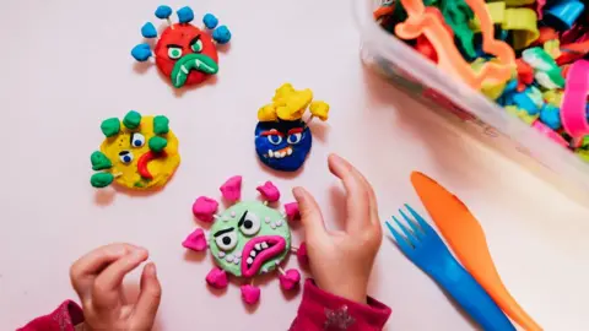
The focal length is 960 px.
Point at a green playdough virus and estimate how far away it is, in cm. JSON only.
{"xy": [253, 233], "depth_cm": 70.1}
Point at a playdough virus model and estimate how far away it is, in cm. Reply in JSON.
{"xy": [247, 238], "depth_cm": 70.3}
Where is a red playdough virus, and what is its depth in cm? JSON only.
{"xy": [184, 47], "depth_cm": 73.3}
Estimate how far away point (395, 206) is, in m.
0.731
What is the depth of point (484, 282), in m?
0.717
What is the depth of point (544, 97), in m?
0.709
